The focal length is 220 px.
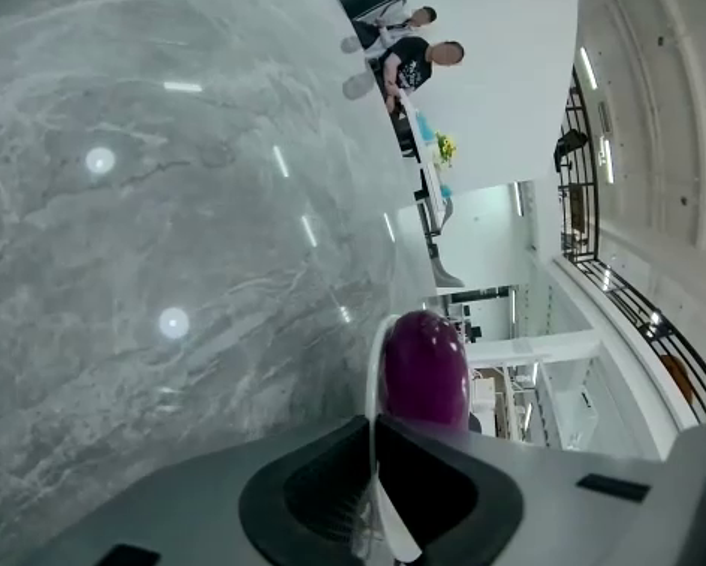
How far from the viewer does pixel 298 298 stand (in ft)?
0.407

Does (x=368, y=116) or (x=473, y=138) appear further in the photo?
(x=473, y=138)

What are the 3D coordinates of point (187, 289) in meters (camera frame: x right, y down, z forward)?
(-0.060, 0.001, 0.073)

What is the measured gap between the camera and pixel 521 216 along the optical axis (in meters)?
4.258

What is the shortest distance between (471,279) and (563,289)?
269.8 centimetres

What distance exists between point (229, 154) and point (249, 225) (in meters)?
0.037

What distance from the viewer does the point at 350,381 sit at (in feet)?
0.498

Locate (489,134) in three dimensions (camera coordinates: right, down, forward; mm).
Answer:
(1585, -1827, 2209)

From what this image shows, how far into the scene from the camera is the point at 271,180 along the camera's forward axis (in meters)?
0.121

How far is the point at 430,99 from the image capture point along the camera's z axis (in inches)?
88.54

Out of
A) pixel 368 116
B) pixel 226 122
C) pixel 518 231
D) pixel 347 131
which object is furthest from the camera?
pixel 518 231

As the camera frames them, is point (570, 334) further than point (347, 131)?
Yes

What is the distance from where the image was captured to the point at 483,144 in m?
2.289

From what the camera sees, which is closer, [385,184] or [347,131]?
[347,131]

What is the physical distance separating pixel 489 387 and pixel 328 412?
2666 millimetres

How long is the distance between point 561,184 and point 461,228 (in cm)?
240.3

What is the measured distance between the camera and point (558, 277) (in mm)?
3146

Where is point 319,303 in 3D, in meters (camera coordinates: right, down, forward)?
(-0.021, 0.012, 0.139)

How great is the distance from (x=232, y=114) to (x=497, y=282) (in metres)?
6.505

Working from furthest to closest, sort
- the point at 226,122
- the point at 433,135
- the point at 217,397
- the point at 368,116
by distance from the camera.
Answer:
the point at 433,135 → the point at 368,116 → the point at 226,122 → the point at 217,397

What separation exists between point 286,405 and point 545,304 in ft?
18.926

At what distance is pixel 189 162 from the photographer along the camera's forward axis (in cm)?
7.9

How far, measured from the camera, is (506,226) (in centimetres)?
466.6
